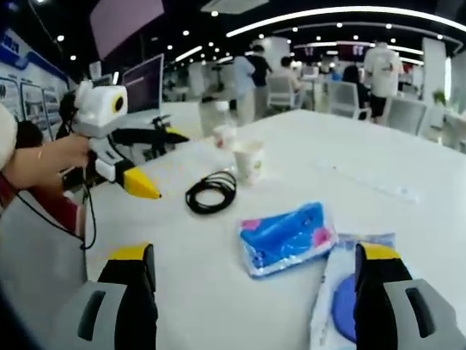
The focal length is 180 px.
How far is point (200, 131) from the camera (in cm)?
215.8
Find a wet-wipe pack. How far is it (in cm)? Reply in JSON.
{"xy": [278, 242], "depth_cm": 24.2}
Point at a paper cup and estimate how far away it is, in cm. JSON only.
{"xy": [248, 152], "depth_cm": 37.4}
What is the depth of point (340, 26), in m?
3.55
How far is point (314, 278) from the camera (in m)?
0.20
